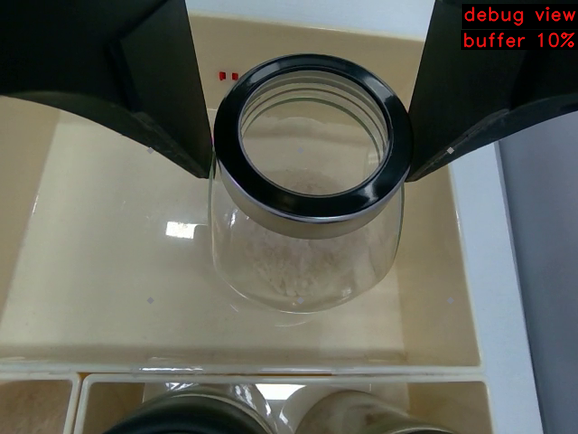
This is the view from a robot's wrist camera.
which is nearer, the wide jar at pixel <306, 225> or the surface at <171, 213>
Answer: wide jar at pixel <306, 225>
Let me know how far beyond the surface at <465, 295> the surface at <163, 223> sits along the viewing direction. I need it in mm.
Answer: 61
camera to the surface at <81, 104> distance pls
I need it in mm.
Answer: 71
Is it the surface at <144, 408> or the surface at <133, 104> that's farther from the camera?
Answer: surface at <144, 408>
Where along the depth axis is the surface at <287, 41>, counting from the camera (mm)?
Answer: 189
